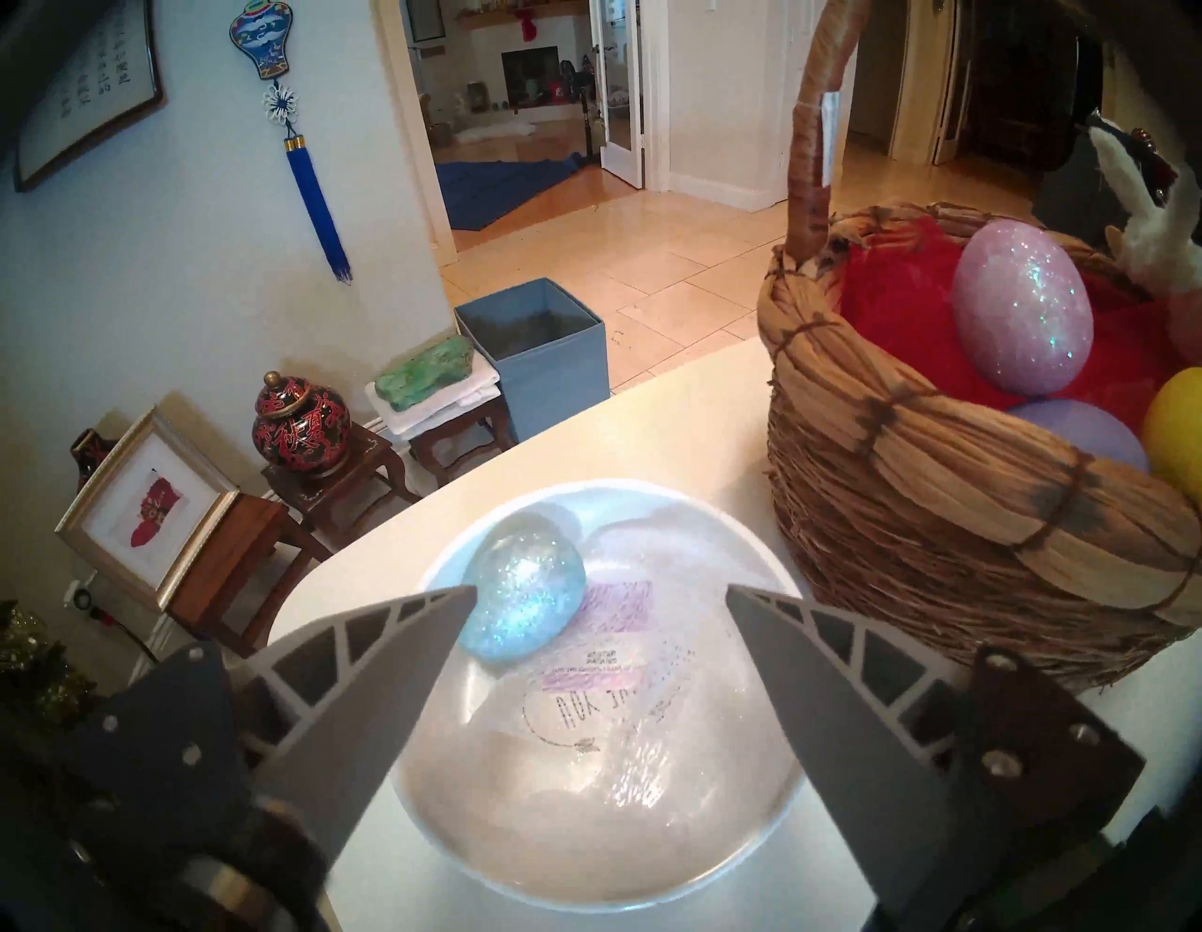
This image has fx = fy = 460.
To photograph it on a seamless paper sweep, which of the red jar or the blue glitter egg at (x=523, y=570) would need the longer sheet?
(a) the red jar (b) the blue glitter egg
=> a
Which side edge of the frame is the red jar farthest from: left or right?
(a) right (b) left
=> a
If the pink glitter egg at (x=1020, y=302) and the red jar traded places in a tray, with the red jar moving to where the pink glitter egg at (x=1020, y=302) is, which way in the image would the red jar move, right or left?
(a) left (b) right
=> b
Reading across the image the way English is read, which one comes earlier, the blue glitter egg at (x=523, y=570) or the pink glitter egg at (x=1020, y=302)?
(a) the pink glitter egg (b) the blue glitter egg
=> b
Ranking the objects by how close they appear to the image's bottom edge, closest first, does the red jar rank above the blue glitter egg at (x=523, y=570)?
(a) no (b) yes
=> a
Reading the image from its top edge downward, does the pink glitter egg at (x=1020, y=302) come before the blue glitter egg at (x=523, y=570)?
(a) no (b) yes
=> b
